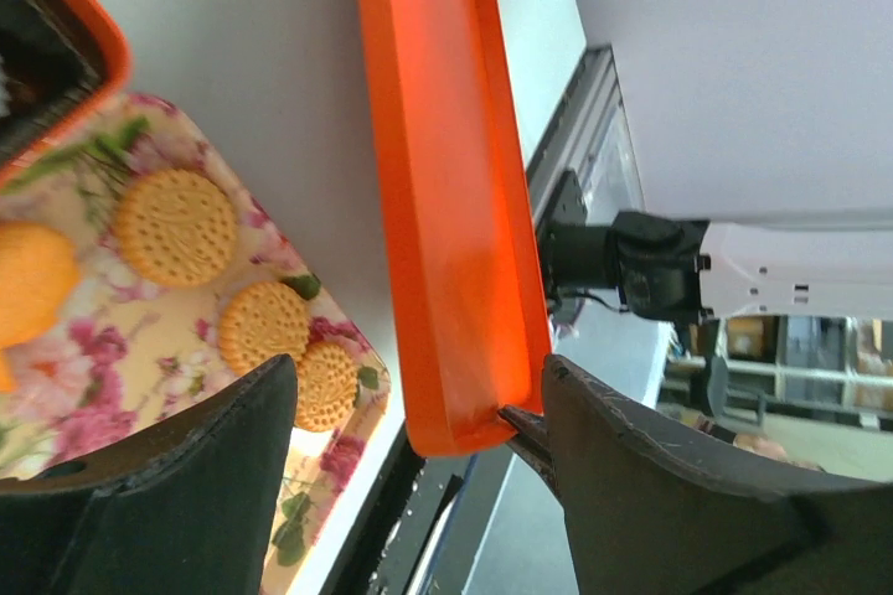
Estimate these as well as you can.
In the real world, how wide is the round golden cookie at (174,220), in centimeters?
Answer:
That'd be about 4.7 cm.
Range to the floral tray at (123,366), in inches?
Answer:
The depth is 8.2 in.
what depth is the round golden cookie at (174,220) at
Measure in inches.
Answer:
Somewhere near 8.3 in.
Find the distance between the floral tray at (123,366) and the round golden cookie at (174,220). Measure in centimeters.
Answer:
It comes to 6.1 cm.
